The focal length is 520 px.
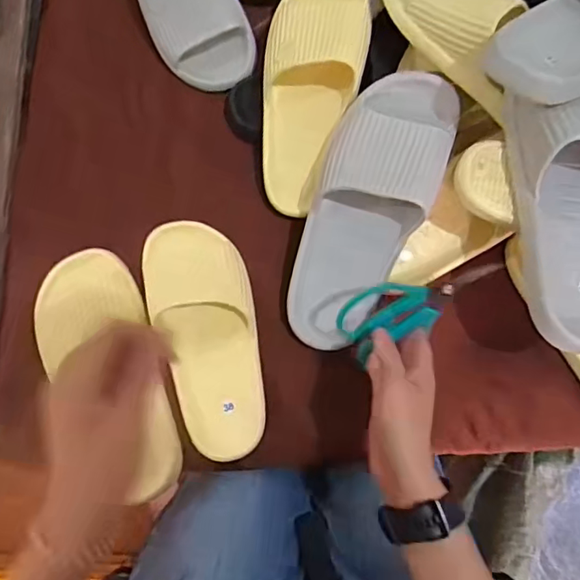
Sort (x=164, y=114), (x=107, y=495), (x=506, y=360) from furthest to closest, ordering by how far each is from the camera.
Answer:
(x=164, y=114)
(x=506, y=360)
(x=107, y=495)

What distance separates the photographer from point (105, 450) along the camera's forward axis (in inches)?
11.55

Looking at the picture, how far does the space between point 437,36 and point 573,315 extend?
288 mm

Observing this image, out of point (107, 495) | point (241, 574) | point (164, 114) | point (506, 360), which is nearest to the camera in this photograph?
point (107, 495)

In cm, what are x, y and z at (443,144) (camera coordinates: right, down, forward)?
(14.2, -13.4, 47.7)

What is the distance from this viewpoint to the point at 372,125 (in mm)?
487

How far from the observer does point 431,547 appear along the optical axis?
37.9 centimetres

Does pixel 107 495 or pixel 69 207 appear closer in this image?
pixel 107 495

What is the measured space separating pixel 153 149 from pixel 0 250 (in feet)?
0.640

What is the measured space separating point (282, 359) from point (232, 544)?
194mm

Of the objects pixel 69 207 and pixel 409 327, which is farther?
pixel 69 207

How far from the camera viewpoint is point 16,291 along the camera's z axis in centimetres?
53.2

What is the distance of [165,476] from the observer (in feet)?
1.565

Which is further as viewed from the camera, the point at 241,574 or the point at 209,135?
the point at 209,135

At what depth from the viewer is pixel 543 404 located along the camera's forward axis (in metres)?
0.526

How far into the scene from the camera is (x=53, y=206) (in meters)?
0.552

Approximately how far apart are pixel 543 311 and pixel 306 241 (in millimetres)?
228

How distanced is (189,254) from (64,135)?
0.647 ft

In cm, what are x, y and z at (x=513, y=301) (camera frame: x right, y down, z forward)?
(22.3, 1.2, 51.5)

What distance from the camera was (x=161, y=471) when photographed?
1.560 feet

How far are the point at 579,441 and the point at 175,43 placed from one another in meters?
0.610

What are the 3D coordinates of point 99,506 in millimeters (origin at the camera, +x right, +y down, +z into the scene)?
(-106, 121, 293)

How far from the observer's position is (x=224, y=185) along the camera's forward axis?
597mm
